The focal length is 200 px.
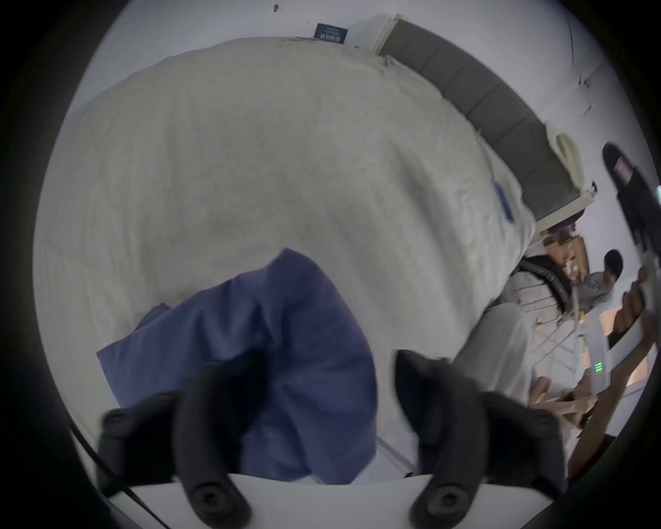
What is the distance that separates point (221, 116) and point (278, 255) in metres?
0.237

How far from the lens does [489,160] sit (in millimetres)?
462

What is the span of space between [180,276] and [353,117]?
0.357m

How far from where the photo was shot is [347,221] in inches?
8.56

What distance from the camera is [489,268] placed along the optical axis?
1.027 feet

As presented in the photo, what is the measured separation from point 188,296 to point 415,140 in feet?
1.516

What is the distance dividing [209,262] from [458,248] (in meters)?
0.348

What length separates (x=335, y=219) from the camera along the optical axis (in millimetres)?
212

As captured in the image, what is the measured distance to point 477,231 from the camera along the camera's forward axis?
322 mm

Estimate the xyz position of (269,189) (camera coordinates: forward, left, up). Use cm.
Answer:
(19.4, 6.7, 8.1)

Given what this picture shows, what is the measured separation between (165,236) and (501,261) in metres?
0.597

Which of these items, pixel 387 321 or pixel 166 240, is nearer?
pixel 166 240

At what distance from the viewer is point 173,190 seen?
155 millimetres

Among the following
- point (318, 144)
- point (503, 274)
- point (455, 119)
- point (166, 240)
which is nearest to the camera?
point (166, 240)

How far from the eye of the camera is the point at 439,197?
0.986 feet

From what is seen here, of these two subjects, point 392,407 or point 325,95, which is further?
point 325,95

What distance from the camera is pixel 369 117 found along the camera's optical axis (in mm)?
301

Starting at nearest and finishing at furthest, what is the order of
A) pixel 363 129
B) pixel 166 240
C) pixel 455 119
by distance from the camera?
pixel 166 240 → pixel 363 129 → pixel 455 119

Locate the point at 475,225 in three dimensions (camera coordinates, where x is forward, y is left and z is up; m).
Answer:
(0.327, -0.299, 0.083)

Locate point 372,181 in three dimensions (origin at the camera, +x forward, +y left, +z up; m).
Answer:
(0.250, -0.057, 0.116)

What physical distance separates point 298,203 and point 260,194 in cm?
4.2

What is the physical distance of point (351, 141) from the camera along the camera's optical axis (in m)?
0.260

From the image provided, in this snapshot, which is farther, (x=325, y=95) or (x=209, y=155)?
(x=325, y=95)
